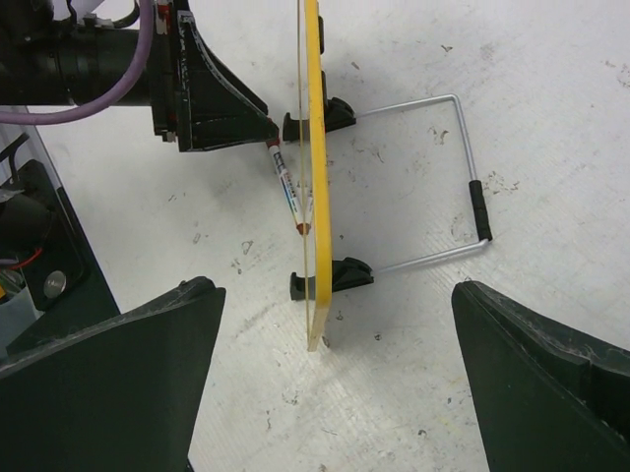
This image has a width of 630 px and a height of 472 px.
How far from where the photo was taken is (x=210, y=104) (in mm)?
342

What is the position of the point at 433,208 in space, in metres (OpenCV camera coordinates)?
(0.102, -0.023, 0.361)

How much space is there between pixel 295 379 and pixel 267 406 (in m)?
0.033

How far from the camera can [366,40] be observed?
17.42 inches

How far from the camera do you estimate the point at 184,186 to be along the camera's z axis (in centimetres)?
46.9

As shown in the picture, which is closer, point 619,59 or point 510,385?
point 510,385

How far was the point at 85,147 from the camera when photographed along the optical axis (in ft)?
1.792

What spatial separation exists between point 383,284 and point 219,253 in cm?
16.8

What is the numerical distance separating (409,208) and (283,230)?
0.396 feet

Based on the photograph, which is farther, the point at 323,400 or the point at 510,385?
the point at 323,400

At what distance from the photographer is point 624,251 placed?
0.980ft

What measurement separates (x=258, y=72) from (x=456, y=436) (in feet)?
1.344

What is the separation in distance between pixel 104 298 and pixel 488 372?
0.439 metres

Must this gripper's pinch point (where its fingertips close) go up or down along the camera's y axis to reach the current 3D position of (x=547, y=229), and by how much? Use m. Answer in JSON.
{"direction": "up", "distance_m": 0.023}

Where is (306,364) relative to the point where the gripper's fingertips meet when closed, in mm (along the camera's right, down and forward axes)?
(-14, 90, 210)

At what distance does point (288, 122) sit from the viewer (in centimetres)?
42.8

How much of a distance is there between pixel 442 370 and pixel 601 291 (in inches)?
5.13

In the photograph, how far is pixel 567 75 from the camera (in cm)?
35.4

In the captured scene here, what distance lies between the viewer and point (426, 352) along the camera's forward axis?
328mm

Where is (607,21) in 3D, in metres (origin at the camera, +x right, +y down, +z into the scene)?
(0.259, -0.190, 0.355)

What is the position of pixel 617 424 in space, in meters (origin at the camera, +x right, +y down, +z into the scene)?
(0.044, 0.027, 0.058)

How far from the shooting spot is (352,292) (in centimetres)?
36.5

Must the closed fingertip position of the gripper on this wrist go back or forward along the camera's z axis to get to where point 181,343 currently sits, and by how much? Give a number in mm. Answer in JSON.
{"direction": "back", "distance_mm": 34}

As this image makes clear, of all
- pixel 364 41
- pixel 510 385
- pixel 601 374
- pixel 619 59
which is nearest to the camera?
pixel 601 374

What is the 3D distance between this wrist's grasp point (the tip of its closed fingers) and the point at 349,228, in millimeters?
237

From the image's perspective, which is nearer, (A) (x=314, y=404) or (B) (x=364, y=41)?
(A) (x=314, y=404)

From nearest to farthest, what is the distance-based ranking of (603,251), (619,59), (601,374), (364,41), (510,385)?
(601,374), (510,385), (603,251), (619,59), (364,41)
